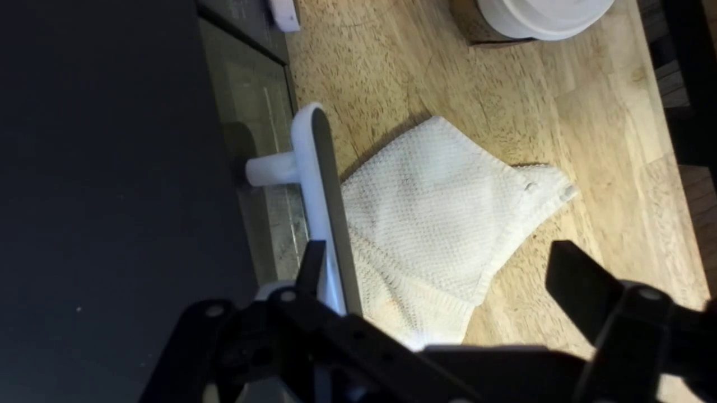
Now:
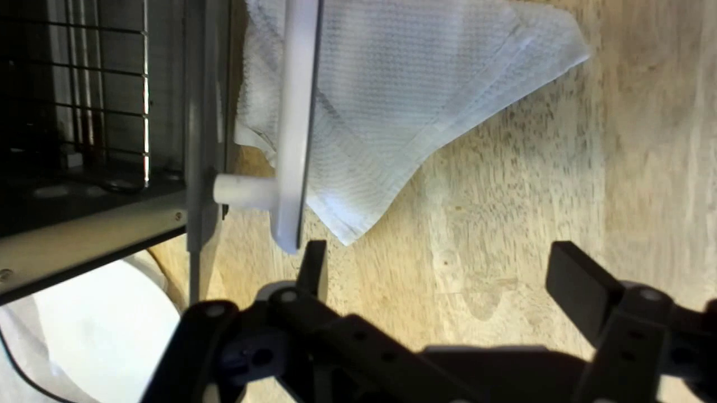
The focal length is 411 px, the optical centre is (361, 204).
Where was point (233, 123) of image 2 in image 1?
hidden
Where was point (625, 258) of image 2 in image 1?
hidden
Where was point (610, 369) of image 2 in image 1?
on the gripper
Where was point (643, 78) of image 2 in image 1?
[606, 191]
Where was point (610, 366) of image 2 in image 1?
on the gripper
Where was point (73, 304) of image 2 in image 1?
out of view
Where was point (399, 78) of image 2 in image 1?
[458, 239]
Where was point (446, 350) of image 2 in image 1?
on the gripper
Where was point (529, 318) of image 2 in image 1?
hidden
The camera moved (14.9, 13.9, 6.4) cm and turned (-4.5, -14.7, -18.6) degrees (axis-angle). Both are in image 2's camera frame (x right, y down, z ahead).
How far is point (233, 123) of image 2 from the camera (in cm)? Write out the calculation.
Match in image 1: hidden, so can't triangulate
Depth ≈ 33.5 cm
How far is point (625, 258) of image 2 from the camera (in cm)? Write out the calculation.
Match in image 1: hidden, so can't triangulate
Depth ≈ 30.8 cm
